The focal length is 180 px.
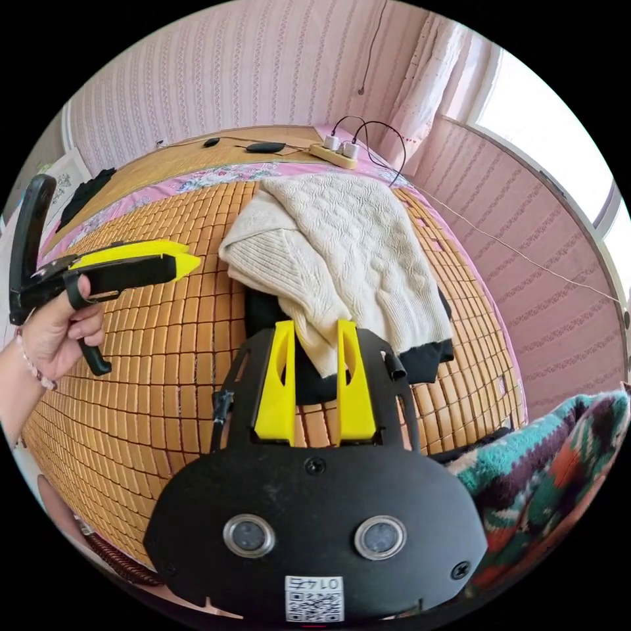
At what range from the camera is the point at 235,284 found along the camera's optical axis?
233 mm

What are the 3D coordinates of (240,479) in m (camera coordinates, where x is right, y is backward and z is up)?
(-0.021, -0.038, -0.045)

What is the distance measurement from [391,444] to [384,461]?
11 millimetres

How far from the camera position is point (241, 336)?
20.5 centimetres

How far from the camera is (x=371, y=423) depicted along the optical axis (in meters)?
0.061

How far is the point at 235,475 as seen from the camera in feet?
0.129

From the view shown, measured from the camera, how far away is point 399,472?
0.130 ft

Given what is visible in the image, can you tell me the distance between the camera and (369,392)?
7.2cm

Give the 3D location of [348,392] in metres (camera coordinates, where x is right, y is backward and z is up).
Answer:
(0.014, -0.072, -0.029)

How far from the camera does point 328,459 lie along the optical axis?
0.149 ft

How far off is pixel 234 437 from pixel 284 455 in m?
0.022

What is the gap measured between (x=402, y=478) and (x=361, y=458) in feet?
0.045

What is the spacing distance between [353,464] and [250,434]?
3.7 cm

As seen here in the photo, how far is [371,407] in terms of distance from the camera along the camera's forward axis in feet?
0.218

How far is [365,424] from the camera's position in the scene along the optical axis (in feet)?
0.199

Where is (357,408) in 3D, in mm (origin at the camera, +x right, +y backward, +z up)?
(16, -66, -34)
